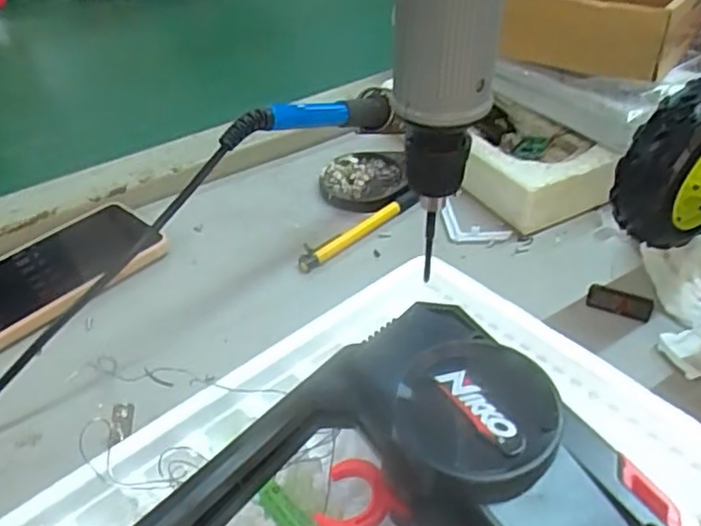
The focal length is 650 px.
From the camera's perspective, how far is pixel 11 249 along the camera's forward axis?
1.524 ft

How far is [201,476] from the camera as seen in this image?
232 mm

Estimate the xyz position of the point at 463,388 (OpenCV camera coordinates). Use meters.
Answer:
(0.039, 0.044, 0.228)

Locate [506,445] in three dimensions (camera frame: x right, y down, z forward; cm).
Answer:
(5.1, 5.9, 21.3)

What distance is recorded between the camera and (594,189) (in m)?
0.470

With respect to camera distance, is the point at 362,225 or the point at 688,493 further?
the point at 362,225

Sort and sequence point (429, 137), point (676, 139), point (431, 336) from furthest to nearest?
point (676, 139)
point (431, 336)
point (429, 137)

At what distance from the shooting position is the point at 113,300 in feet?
1.420

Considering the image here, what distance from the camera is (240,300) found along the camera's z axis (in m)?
0.430

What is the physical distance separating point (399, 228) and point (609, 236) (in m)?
0.148

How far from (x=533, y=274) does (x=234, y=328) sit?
0.201 metres

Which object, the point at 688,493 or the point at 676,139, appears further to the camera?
the point at 676,139

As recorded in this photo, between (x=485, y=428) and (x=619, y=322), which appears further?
(x=619, y=322)

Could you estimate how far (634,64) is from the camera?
0.458 metres

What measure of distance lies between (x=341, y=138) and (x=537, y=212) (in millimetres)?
199

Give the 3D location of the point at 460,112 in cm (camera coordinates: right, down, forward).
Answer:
(3.6, -5.0, 21.5)

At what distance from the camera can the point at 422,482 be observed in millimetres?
228

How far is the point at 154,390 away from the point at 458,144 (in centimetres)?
23.6

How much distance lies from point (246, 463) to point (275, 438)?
0.046ft

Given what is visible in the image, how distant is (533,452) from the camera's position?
21.1 centimetres

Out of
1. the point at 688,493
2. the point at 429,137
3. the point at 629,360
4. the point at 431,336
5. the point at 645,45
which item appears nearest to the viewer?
the point at 429,137

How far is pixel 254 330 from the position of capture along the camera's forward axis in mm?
411

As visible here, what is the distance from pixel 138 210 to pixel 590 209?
13.43 inches
